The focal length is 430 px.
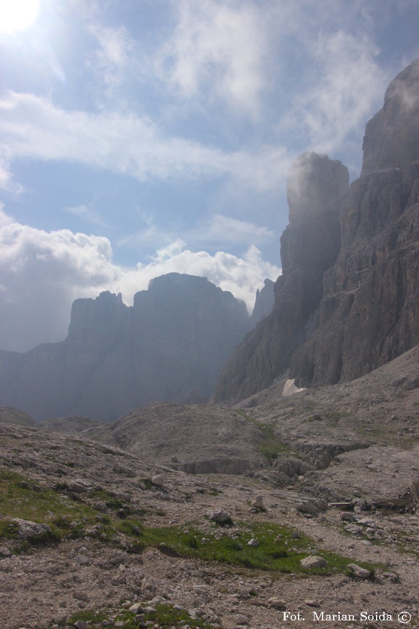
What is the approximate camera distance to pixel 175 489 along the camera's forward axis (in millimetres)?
31984

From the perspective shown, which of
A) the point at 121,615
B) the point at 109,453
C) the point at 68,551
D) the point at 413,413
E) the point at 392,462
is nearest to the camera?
the point at 121,615

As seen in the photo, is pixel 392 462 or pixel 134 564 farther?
pixel 392 462

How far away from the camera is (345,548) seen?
24.6 meters

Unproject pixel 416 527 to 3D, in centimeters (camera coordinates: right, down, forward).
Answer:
(1517, 1562, 3128)

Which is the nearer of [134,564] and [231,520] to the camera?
[134,564]

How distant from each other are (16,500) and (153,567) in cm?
772

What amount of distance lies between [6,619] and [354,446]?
5368cm

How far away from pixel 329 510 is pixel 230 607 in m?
24.1

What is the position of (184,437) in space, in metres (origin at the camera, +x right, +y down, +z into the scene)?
(-4.10, 20.28, 70.38)

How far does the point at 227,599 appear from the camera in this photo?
1531cm

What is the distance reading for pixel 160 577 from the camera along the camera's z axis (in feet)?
52.8

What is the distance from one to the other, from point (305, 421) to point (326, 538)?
51720 mm

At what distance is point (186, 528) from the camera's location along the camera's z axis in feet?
72.6

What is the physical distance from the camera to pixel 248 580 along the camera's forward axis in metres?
17.4

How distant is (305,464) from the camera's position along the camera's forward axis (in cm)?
5662

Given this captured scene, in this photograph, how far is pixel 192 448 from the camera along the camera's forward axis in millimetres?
64625

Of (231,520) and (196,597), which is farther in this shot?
(231,520)

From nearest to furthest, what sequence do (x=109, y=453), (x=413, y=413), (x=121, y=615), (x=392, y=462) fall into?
(x=121, y=615) < (x=109, y=453) < (x=392, y=462) < (x=413, y=413)

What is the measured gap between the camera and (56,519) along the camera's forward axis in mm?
18594

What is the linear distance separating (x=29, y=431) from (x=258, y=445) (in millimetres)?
35681

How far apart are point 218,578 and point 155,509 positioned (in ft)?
28.3

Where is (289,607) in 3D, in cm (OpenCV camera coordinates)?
(290, 1067, 1558)
